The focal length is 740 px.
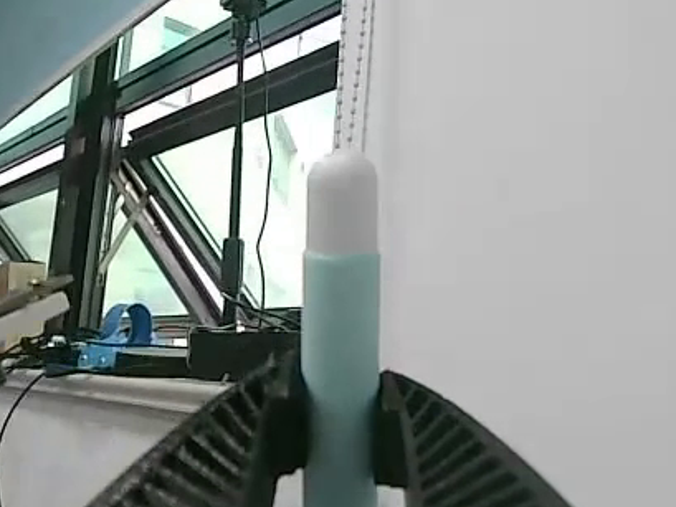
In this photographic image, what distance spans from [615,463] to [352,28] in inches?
17.22

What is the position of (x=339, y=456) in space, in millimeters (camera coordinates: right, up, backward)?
(0, -33, -124)

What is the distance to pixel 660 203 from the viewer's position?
46.3cm

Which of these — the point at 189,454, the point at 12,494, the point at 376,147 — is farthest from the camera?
the point at 12,494

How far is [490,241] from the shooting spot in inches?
21.97

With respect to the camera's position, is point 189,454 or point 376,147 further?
point 376,147

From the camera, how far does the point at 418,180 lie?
0.61 metres

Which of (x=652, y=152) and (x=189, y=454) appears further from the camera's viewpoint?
(x=652, y=152)

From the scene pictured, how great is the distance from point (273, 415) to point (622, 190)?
1.388ft

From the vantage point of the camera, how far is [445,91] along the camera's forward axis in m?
0.60

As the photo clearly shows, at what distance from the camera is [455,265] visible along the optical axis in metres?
0.58

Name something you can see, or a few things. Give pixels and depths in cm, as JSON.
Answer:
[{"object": "pen", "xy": [339, 311], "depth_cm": 11.9}]

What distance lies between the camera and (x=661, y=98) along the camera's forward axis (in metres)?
0.47

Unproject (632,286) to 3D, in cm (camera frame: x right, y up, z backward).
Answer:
(19.1, -2.2, -47.3)

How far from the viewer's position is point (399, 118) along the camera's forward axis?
0.63 metres

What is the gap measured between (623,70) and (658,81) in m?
0.03

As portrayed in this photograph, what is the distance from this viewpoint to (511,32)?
55.7 centimetres

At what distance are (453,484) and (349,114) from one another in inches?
23.64
